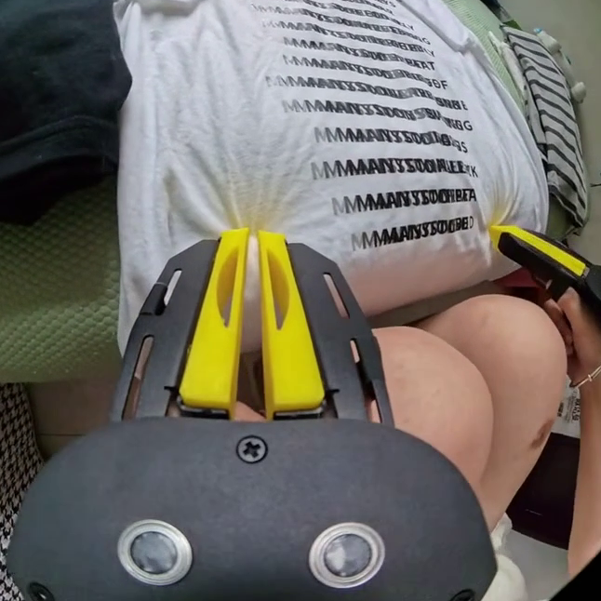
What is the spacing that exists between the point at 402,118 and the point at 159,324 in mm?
233

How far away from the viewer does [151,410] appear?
2.29 inches

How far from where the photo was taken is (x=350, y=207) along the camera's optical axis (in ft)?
0.550

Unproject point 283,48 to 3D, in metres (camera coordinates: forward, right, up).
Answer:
(0.146, -0.005, 0.201)

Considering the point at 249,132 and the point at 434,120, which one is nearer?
the point at 249,132

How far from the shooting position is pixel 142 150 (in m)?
0.114

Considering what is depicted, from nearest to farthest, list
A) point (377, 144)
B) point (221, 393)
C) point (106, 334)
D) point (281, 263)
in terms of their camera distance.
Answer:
1. point (221, 393)
2. point (281, 263)
3. point (106, 334)
4. point (377, 144)

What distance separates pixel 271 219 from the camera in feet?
0.499

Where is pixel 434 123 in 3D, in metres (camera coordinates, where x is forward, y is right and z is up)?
(0.189, 0.132, 0.153)

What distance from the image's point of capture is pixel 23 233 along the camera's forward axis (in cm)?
9.9

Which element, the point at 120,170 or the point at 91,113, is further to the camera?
the point at 120,170

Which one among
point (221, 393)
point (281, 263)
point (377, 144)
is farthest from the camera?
point (377, 144)

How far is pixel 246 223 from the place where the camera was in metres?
0.147

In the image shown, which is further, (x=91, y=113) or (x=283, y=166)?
(x=283, y=166)

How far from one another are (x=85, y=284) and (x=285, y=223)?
133 mm

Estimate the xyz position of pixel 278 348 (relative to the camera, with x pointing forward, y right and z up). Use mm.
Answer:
(79, -6, -15)

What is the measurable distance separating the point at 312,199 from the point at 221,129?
74 mm

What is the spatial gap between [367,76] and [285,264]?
0.205m

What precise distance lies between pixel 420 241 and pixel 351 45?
0.648 feet

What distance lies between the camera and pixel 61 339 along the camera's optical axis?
0.416ft

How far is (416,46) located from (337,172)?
9.10 inches

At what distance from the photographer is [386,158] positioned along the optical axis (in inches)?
6.75

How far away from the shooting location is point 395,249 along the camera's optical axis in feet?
0.627
